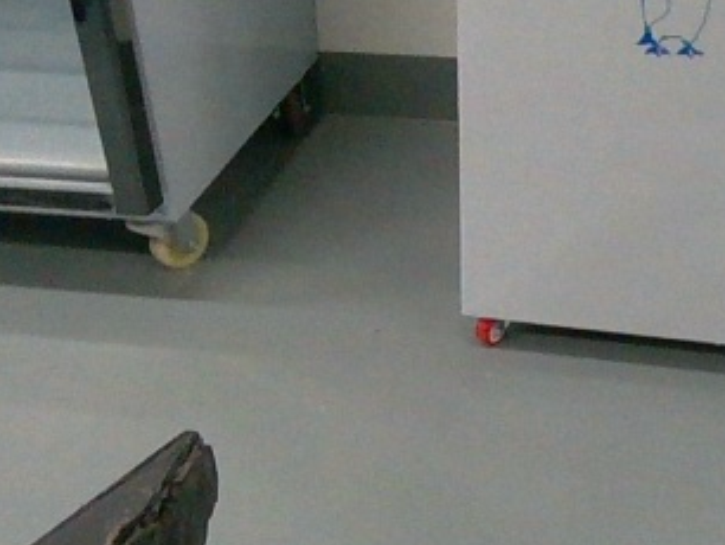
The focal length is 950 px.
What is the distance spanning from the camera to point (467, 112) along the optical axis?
32.50 inches

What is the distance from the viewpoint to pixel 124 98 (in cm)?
90.5

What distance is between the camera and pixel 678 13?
0.72 m

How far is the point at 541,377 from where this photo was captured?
90.8 centimetres

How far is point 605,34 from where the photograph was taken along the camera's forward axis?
2.459ft

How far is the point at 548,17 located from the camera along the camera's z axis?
0.76 m

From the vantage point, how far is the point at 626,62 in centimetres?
75.5
